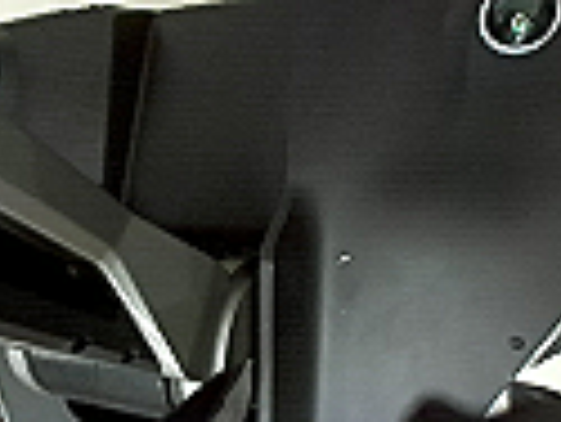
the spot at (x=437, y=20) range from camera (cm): 30
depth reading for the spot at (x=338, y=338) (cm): 31
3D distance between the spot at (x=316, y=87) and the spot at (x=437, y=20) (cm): 10
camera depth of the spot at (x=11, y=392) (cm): 44
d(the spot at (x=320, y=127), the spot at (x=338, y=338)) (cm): 17
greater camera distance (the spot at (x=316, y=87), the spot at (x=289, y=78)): spot at (x=289, y=78)
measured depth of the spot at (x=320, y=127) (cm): 33
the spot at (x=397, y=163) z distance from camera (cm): 31
